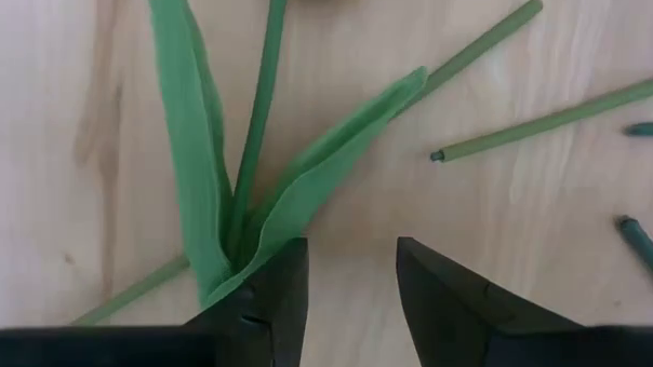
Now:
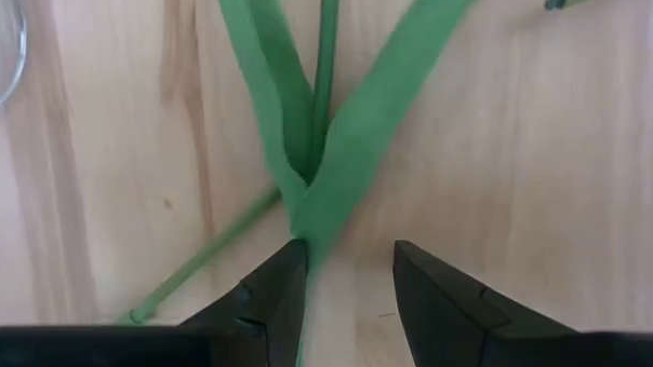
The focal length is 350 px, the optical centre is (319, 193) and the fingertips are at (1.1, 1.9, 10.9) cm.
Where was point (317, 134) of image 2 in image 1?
[237, 220]
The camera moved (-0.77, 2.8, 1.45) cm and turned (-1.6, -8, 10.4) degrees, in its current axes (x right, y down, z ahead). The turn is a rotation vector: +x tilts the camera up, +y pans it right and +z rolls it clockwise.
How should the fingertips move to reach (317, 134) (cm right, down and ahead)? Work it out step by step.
Match in image 1: (237, 220)
Lens distortion: small
Without the rotation = (237, 220) rotated by (1.6, 8, -10.4) degrees = (292, 219)
Shift in y = 219 − 134 = 85 px
Pixels from centre = 219 − 193 = 26 px
Depth = (focal length × move down − pixels from centre × move ahead) / shift = (350 × 2.8 − 26 × 1.45) / 85 = (980 − 37.7) / 85 = 942.3 / 85 = 11.1 cm
Right of the camera = (x − centre x) × depth / focal length = (317 − 319) × 11.1 / 350 = -0.1 cm
Down from the camera = (y − centre y) × depth / focal length = (134 − 193) × 11.1 / 350 = -1.9 cm
Offset = (right, down, depth) − fingertips = (-0.1, -1.9, 11.1) − (1.1, 1.9, 10.9) = (-1.2, -3.8, 0.2) cm
Would closing now pinch that exact spot? no
